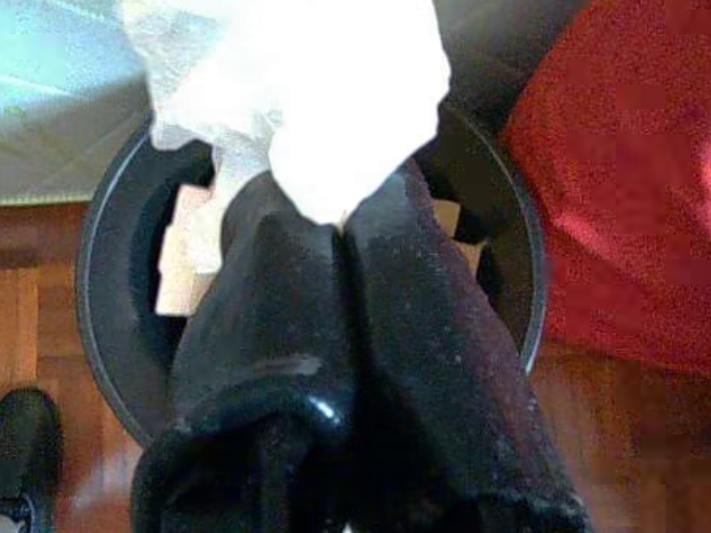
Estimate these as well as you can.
**The black waste bin seen at [114, 308] vs pixel [588, 427], which is nearer the lens?**
black waste bin seen at [114, 308]

**Is pixel [591, 504] less than 40 centimeters away from where the picture was taken?**
No

**quick check: pixel [532, 339] or pixel [2, 502] closer to cam?**
pixel [532, 339]

